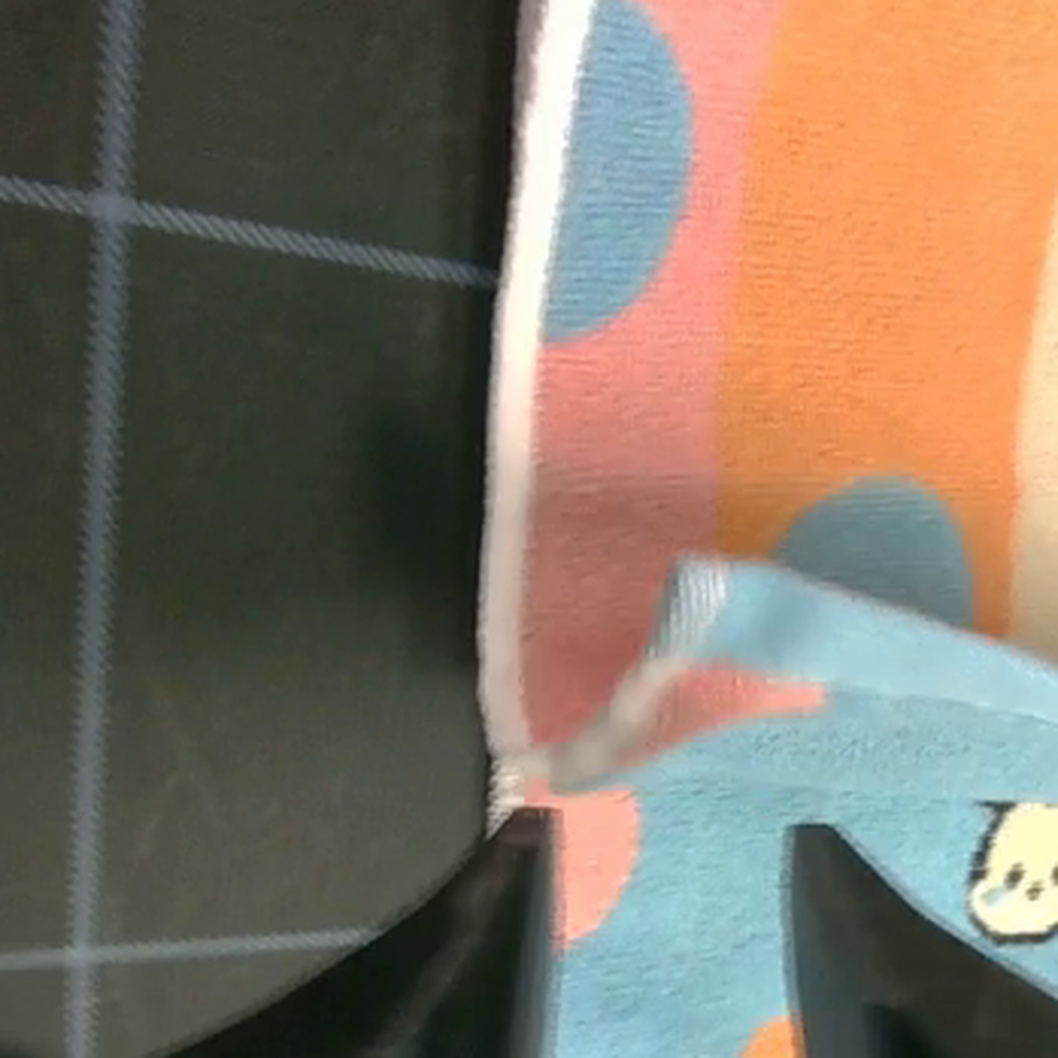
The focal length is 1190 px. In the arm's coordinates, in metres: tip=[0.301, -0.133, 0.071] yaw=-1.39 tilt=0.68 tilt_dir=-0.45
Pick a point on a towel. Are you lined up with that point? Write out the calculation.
Towel: at (1053, 389)
Where the gripper would land if it went straight down: (530, 714)
Offset right in the picture: about 0.098 m
Offset up in the picture: about 0.049 m
Picture right, in the arm's axes = (cos(yaw), sin(yaw)) = (cos(-1.39), sin(-1.39)) = (0.180, -0.984)
Picture up, in the arm's axes = (-sin(yaw), cos(yaw)) = (0.984, 0.180)
Move = offset right * picture right + offset up * picture up = 0.098 * (0.180, -0.984) + 0.049 * (0.984, 0.180) = (0.066, -0.088) m
Target = tip + move = (0.301, -0.133) + (0.066, -0.088) = (0.367, -0.221) m
Length of the move = sqrt(0.066^2 + (-0.088)^2) = 0.110 m
Lined up (within 0.02 m)? 0.110 >= 0.02, so no
